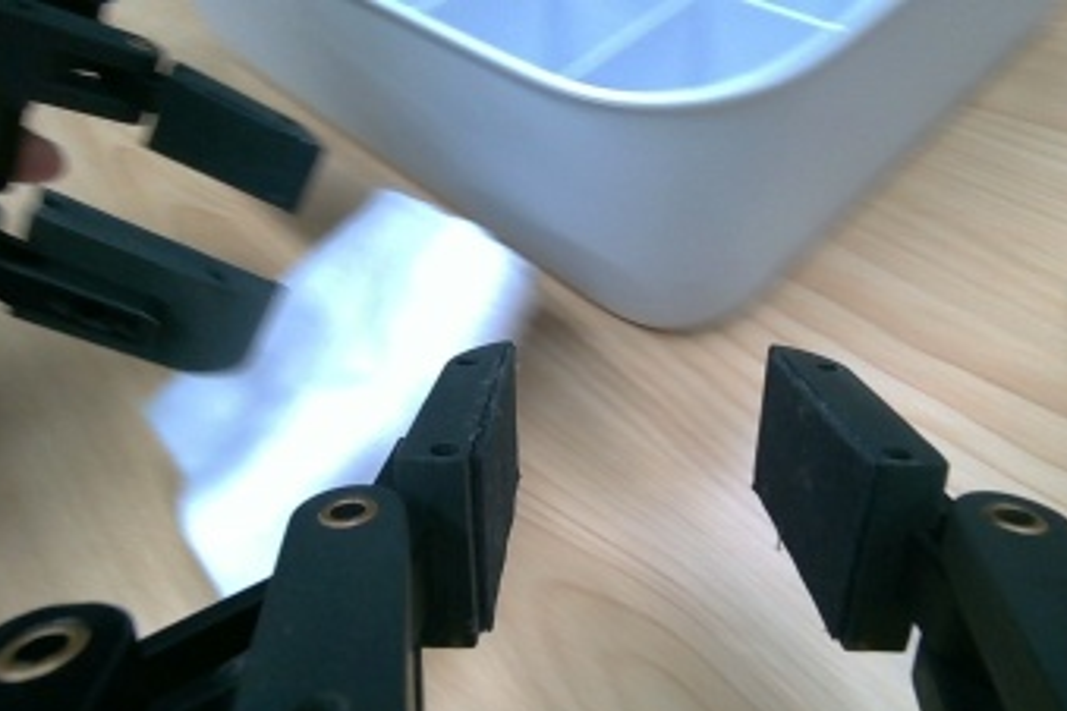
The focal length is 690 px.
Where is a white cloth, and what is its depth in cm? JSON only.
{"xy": [410, 291], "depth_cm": 18.9}
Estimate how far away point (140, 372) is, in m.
0.21
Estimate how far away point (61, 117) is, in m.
0.29
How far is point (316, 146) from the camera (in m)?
0.21
